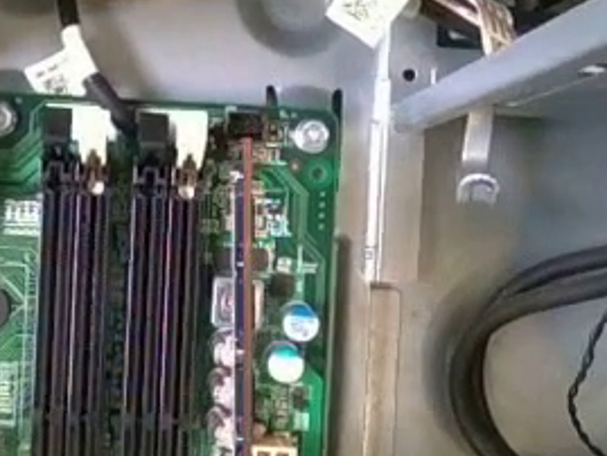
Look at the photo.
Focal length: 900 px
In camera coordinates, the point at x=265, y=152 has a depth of 20.6 centimeters.
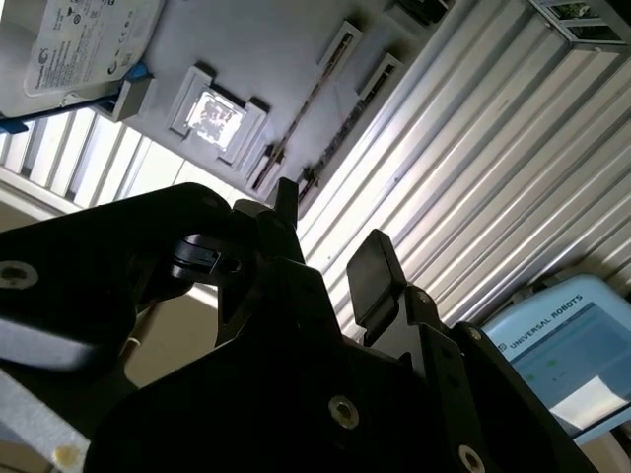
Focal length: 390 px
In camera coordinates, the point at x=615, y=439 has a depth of 48.6 centimeters.
